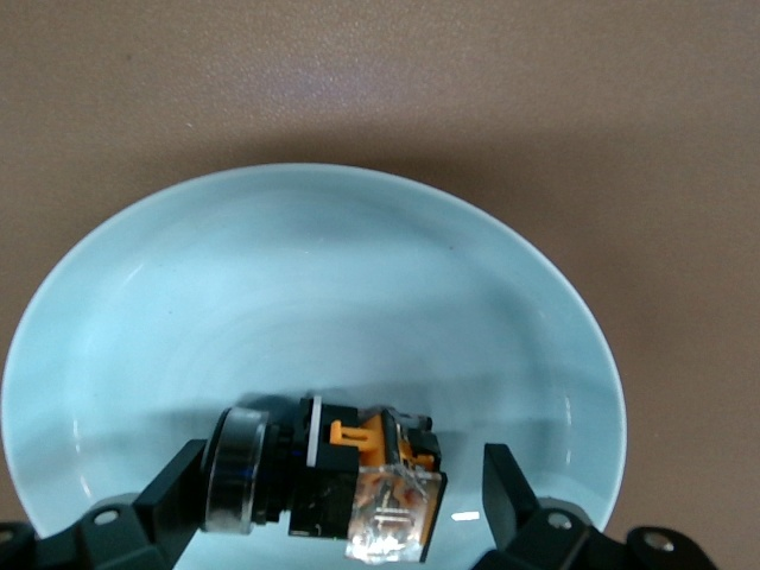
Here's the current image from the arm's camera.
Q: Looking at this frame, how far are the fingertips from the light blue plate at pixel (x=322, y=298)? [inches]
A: roughly 2.5 inches
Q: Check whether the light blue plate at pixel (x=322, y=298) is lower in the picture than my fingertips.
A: No
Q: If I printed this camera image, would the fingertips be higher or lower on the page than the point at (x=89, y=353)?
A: Lower
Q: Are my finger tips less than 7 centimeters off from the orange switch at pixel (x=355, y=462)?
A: Yes
